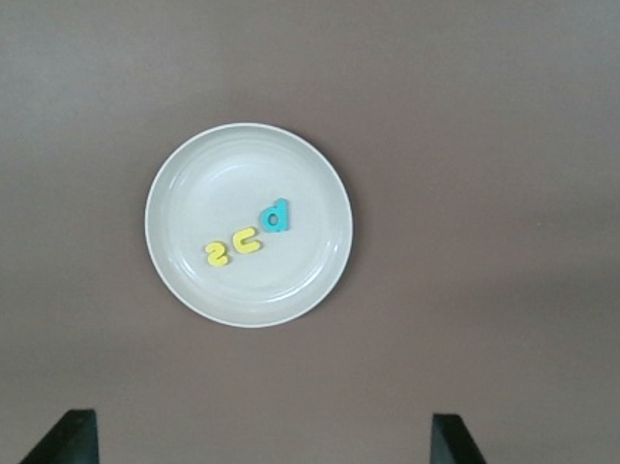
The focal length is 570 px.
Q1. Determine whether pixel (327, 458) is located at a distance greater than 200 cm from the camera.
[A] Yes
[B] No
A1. B

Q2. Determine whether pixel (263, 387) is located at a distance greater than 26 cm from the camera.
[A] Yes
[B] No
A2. A

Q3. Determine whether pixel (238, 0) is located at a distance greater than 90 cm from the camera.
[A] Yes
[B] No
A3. B

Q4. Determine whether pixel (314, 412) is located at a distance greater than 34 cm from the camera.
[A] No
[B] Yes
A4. B

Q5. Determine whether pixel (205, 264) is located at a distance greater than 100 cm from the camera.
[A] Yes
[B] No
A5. B

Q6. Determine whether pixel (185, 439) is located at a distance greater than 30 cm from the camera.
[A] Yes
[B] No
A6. A

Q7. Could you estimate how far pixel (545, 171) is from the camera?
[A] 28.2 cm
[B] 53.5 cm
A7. B

